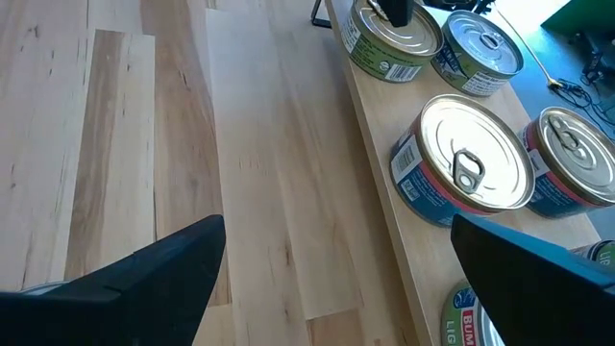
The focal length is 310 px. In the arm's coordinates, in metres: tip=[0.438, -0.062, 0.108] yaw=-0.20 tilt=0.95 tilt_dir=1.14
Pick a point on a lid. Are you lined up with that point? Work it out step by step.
Lid: at (475, 150)
Spot straight below the gripper: (274, 291)
Error right in the image: about 0.109 m
Error up in the image: about 0.077 m
Image right, in the arm's axes = (cos(yaw), sin(yaw)) = (cos(-0.20), sin(-0.20)) = (0.980, -0.199)
Image up, in the arm's axes = (-sin(yaw), cos(yaw)) = (0.199, 0.980)
Move = error right * image right + error up * image up = 0.109 * (0.980, -0.199) + 0.077 * (0.199, 0.980) = (0.122, 0.054) m
New position = tip + move = (0.438, -0.062) + (0.122, 0.054) = (0.560, -0.008) m
Length of the move = sqrt(0.122^2 + 0.054^2) = 0.133 m
Lined up (within 0.02 m)? 0.133 >= 0.02, so no
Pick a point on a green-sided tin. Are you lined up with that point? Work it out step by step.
Green-sided tin: at (389, 51)
Spot straight below the gripper: (274, 291)
Error right in the image: about 0.065 m
Error up in the image: about 0.170 m
Image right, in the arm's axes = (cos(yaw), sin(yaw)) = (cos(-0.20), sin(-0.20)) = (0.980, -0.199)
Image up, in the arm's axes = (-sin(yaw), cos(yaw)) = (0.199, 0.980)
Move = error right * image right + error up * image up = 0.065 * (0.980, -0.199) + 0.170 * (0.199, 0.980) = (0.098, 0.154) m
New position = tip + move = (0.438, -0.062) + (0.098, 0.154) = (0.536, 0.092) m
Length of the move = sqrt(0.098^2 + 0.154^2) = 0.183 m
Lined up (within 0.02 m)? 0.183 >= 0.02, so no
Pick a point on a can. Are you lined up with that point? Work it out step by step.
Can: at (477, 61)
Spot straight below the gripper: (274, 291)
Error right in the image: about 0.151 m
Error up in the image: about 0.185 m
Image right, in the arm's axes = (cos(yaw), sin(yaw)) = (cos(-0.20), sin(-0.20)) = (0.980, -0.199)
Image up, in the arm's axes = (-sin(yaw), cos(yaw)) = (0.199, 0.980)
Move = error right * image right + error up * image up = 0.151 * (0.980, -0.199) + 0.185 * (0.199, 0.980) = (0.185, 0.151) m
New position = tip + move = (0.438, -0.062) + (0.185, 0.151) = (0.623, 0.089) m
Length of the move = sqrt(0.185^2 + 0.151^2) = 0.239 m
Lined up (within 0.02 m)? 0.239 >= 0.02, so no
